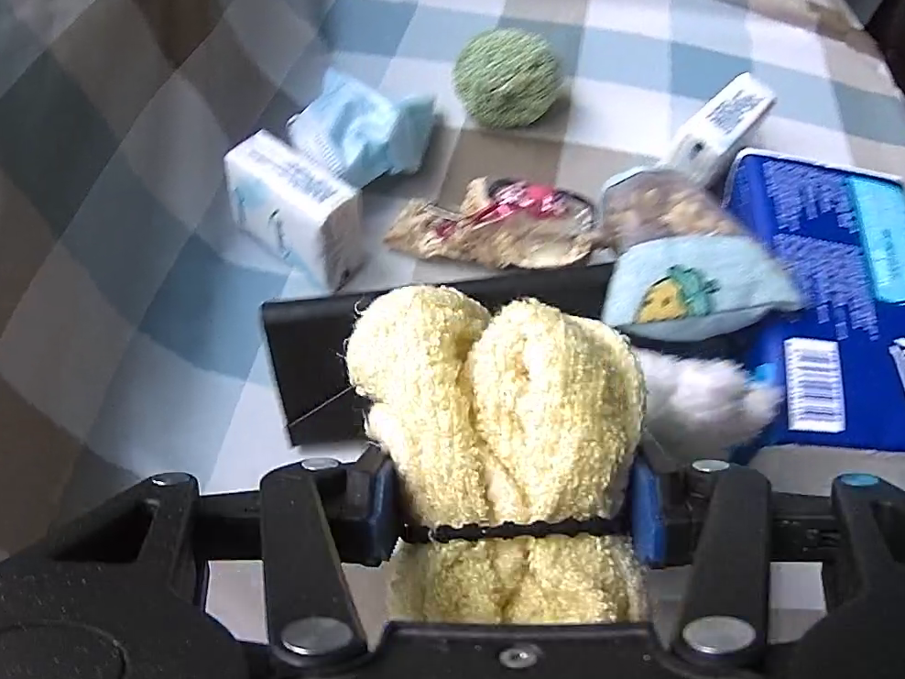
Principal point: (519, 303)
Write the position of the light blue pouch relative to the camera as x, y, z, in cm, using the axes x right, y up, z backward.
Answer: (6.7, -0.4, -25.3)
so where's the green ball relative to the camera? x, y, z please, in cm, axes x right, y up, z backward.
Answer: (-0.6, 11.1, -37.3)
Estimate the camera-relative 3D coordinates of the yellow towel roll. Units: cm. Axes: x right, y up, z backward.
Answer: (-0.3, -2.3, -11.5)
